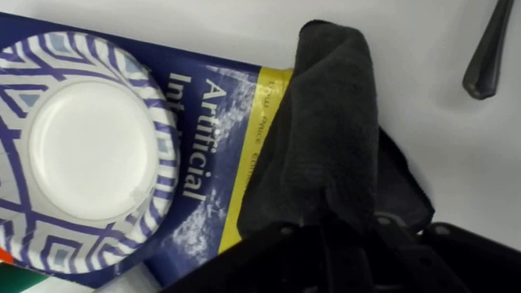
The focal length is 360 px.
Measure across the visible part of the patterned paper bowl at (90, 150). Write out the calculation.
True size ≈ 14.8 cm
Edge pixels: (69, 32), (69, 273)
Size in the image = 273 − 32 = 241 px
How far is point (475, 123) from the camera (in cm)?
25.5
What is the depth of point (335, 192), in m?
0.14
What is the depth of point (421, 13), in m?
0.25
